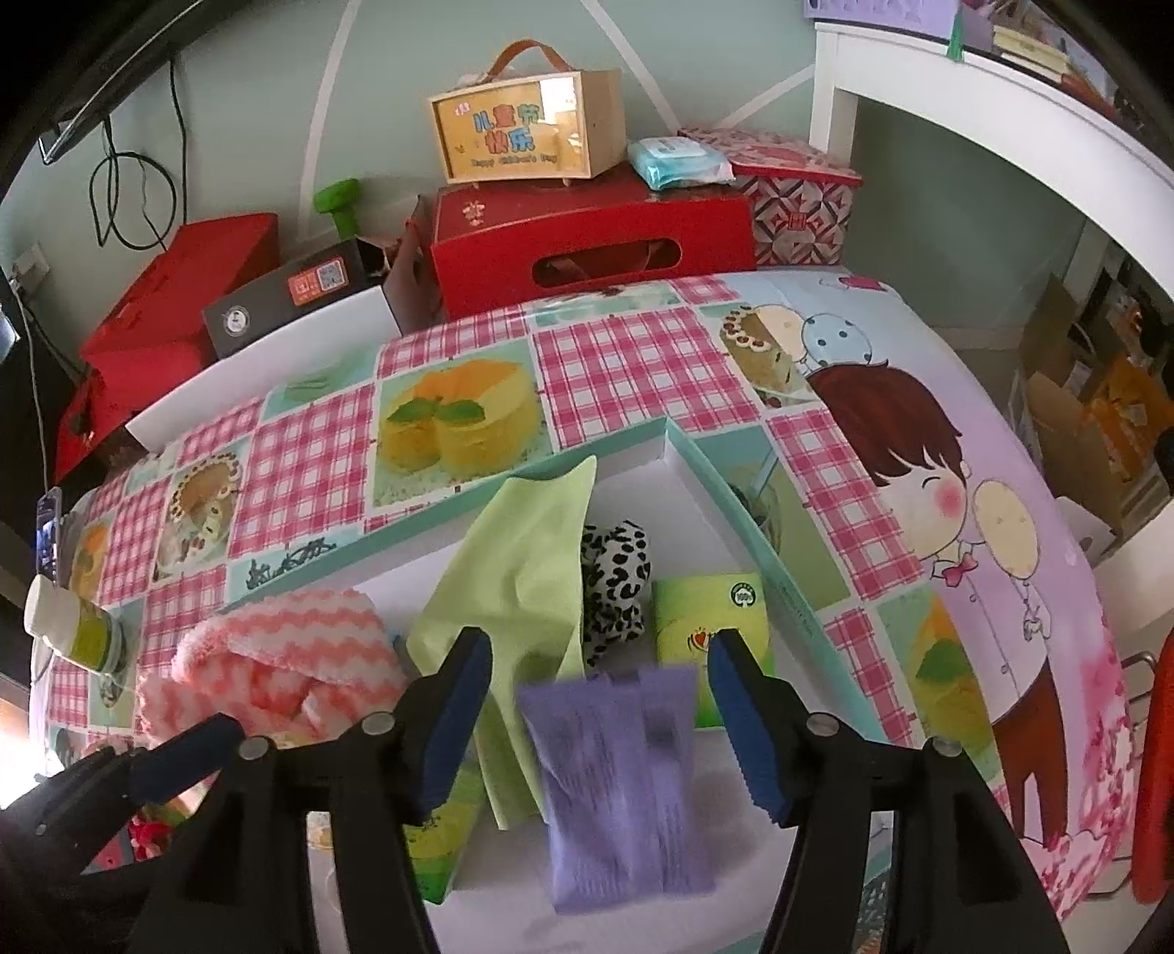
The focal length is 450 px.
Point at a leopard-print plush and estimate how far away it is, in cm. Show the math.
Position in the image: (617, 573)
Edges: (615, 526), (618, 644)
Apparent span = √((618 - 615)² + (644 - 526)²) = 118 px
True span ≈ 4.4 cm
Distance from the camera = focal length × true span / apparent span = 450 × 4.4 / 118 = 16.8 cm
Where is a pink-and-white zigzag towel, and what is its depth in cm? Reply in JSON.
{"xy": [294, 646], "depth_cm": 14.1}
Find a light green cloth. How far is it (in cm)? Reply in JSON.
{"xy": [514, 558], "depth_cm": 18.9}
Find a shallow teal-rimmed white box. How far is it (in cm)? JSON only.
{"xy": [685, 508], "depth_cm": 22.6}
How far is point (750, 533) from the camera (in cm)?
18.8
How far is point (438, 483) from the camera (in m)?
0.251
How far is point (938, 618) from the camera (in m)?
0.176
